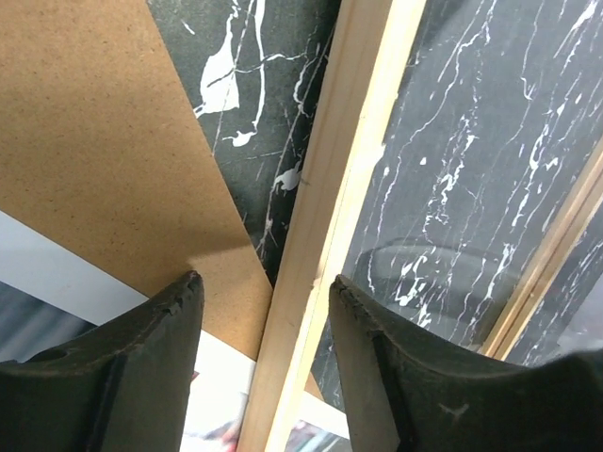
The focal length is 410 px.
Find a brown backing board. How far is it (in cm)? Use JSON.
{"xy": [35, 104], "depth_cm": 9.4}
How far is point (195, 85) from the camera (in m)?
0.118
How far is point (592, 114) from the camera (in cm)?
29.4
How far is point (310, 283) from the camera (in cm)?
15.6
